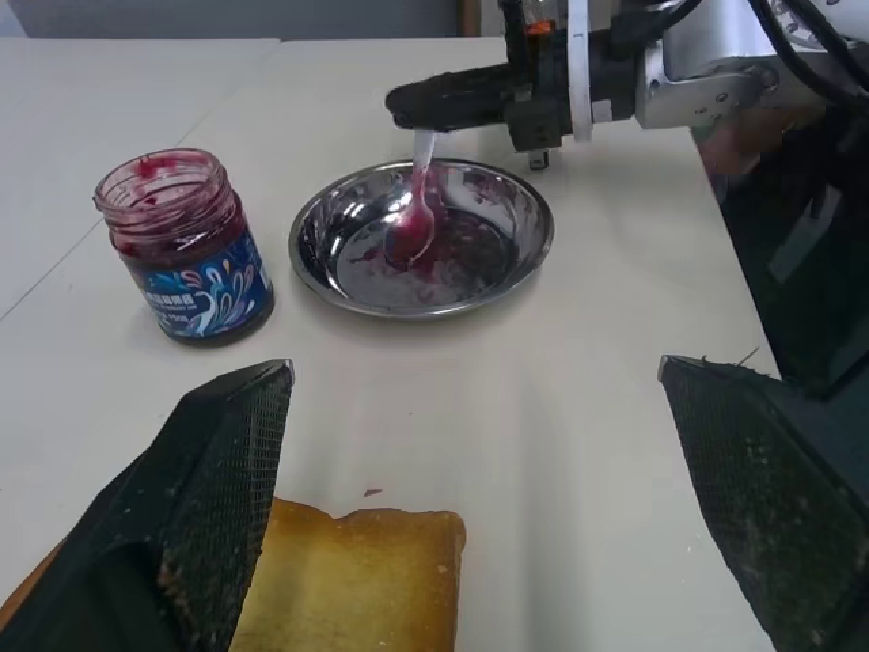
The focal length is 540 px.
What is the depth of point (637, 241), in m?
0.304
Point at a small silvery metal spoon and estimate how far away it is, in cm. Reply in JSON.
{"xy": [412, 224], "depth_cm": 31.4}
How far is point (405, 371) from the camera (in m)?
0.246
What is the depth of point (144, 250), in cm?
21.6
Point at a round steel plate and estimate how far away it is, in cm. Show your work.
Location: (523, 216)
Endpoints: (289, 239), (551, 239)
Size in the image = 551 - 289 = 262 px
Actual size ~ 13.6 cm
Distance from the camera = focal length * actual size / size in the image = 540 * 13.6 / 262 = 28.0 cm
